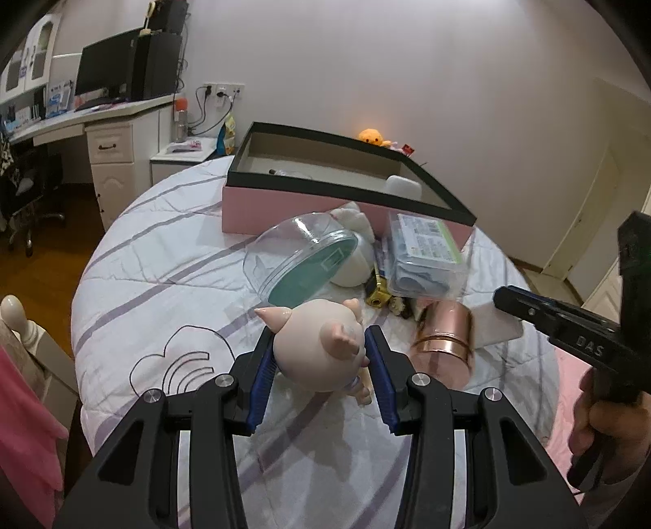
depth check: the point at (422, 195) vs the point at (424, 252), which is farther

The point at (422, 195) is more distant.

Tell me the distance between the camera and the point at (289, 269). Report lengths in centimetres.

Close to 13.7 centimeters.

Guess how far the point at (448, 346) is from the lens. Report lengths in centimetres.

12.7 centimeters from the camera.

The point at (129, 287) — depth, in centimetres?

Around 14.3 centimeters.

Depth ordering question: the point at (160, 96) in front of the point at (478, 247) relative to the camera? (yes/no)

no

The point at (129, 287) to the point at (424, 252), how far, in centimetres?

Somewhere around 21.8 centimeters.

